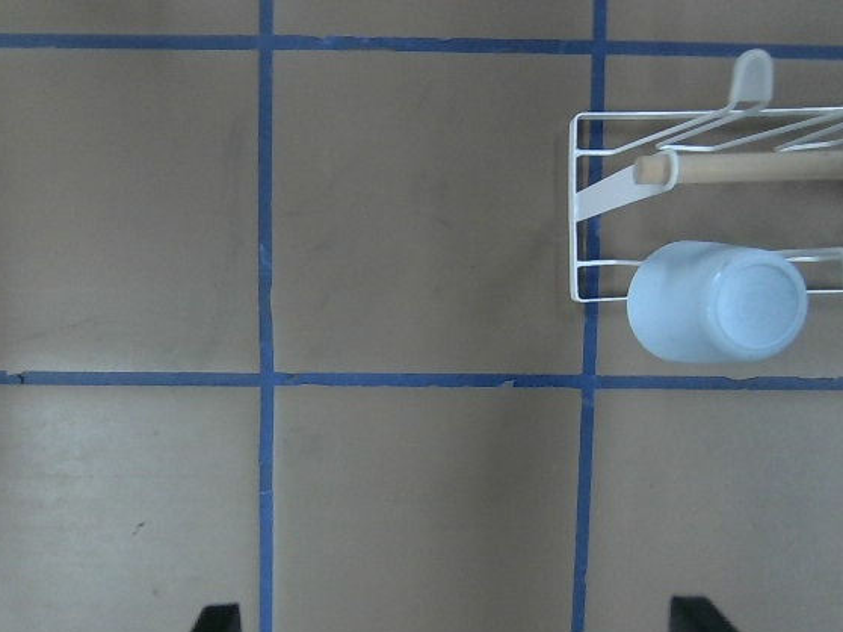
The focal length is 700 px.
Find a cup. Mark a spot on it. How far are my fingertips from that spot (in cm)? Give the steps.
Where the fingertips would meet: pixel (450, 616), depth: about 16.0 cm
Cup: pixel (706, 301), depth: about 36.3 cm
Ahead = object depth - fingertip depth = 36.3 - 16.0 = 20.3 cm
Right of the fingertips: about 14.7 cm
Down from the fingertips: about -8.9 cm
Distance = sqrt(ahead^2 + right^2 + down^2) = sqrt(20.3^2 + 14.7^2 + (-8.9)^2) = 26.6 cm
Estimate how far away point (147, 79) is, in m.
0.503
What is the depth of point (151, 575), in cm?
53.1
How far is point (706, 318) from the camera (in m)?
0.365
